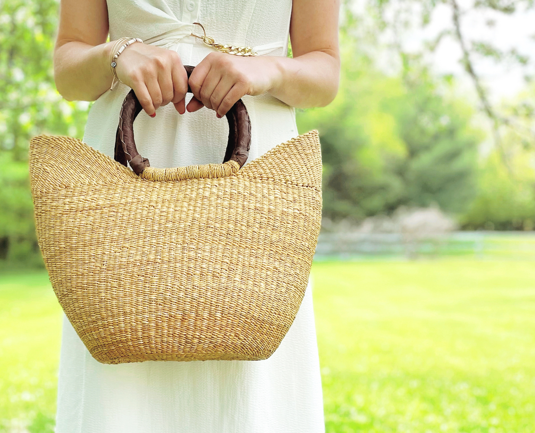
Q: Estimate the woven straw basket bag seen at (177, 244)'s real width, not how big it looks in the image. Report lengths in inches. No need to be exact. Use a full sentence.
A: The woven straw basket bag seen at (177, 244) is approximately 14 inches in width.
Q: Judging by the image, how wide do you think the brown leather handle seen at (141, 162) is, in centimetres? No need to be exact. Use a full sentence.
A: Edge to edge, the brown leather handle seen at (141, 162) spans 18 centimetres.
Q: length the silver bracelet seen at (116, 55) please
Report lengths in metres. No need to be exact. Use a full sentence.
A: A ruler laid along the silver bracelet seen at (116, 55) would read about 0.08 metres.
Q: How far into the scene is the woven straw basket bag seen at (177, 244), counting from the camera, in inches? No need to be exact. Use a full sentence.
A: The estimated depth of the woven straw basket bag seen at (177, 244) from the camera is 39 inches.
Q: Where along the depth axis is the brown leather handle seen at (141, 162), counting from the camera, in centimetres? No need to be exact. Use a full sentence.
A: In this image, the depth of the brown leather handle seen at (141, 162) is roughly 104 centimetres.
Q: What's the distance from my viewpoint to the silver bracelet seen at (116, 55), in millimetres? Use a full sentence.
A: The silver bracelet seen at (116, 55) sits 1096 millimetres from the camera.
